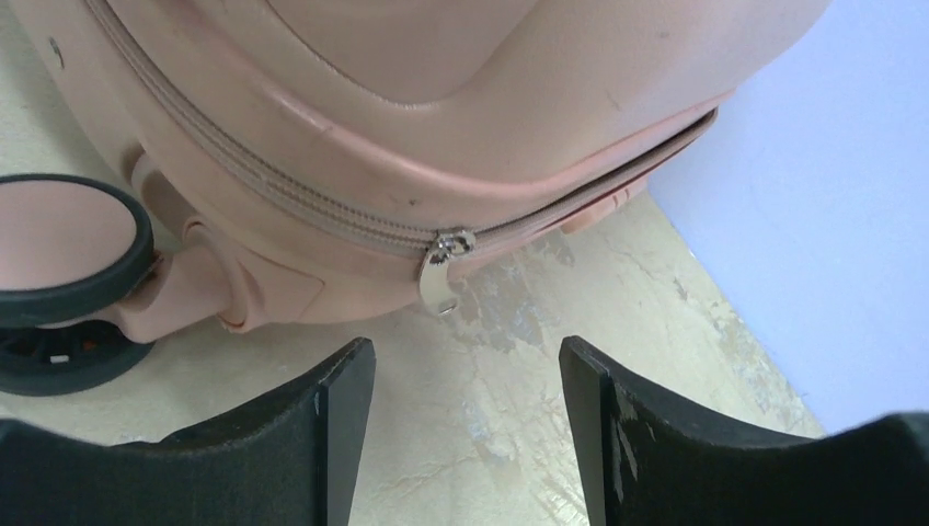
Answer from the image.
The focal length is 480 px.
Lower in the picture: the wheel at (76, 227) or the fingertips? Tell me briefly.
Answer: In the picture, the fingertips appear lower than the wheel at (76, 227).
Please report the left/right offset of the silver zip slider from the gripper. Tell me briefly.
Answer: 4 millimetres to the left, approximately.
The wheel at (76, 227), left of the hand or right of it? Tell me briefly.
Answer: Left!
